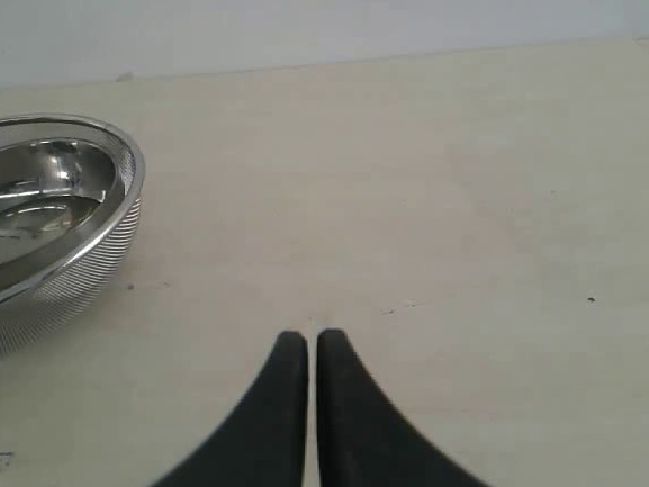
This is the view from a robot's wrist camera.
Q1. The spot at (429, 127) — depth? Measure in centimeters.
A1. Maybe 51.4 centimeters.

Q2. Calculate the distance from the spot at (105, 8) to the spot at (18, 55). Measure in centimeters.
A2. Around 12.5 centimeters, point to point.

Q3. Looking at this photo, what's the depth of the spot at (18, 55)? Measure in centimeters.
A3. Maybe 63.8 centimeters.

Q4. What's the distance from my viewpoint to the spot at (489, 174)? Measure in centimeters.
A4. I'd estimate 44.4 centimeters.

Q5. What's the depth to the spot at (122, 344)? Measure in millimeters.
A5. I'd say 326 millimeters.

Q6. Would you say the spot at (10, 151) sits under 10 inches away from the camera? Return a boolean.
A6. false

